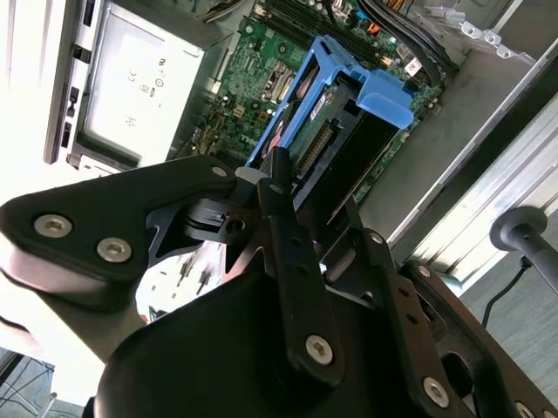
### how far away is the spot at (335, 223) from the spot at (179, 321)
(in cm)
About 8.3 cm.

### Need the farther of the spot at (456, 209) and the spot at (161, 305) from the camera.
The spot at (161, 305) is the more distant one.

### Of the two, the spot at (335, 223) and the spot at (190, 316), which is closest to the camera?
the spot at (190, 316)

